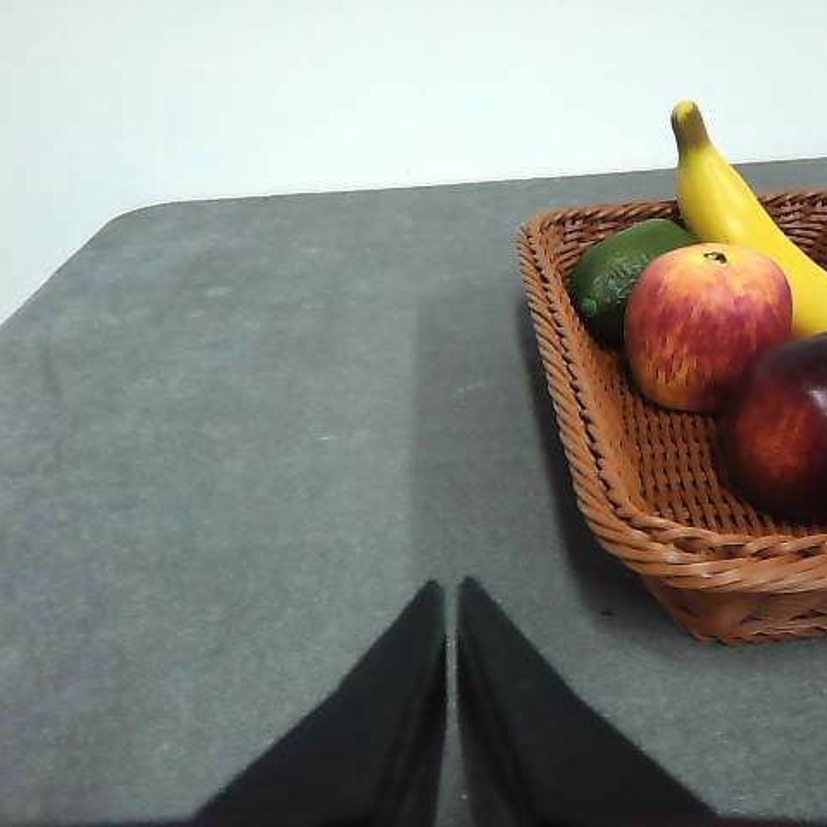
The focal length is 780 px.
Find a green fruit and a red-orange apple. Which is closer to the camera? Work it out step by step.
Green fruit: pixel (609, 267), depth: about 38.6 cm
Red-orange apple: pixel (708, 305), depth: about 31.6 cm
Depths: 31.6 < 38.6
Closer to the camera: red-orange apple
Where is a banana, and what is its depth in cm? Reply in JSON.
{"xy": [721, 207], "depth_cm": 39.4}
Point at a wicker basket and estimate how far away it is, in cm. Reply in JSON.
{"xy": [739, 576], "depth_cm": 20.5}
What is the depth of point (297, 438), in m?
0.373
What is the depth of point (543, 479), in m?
0.336
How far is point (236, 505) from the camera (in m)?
0.332
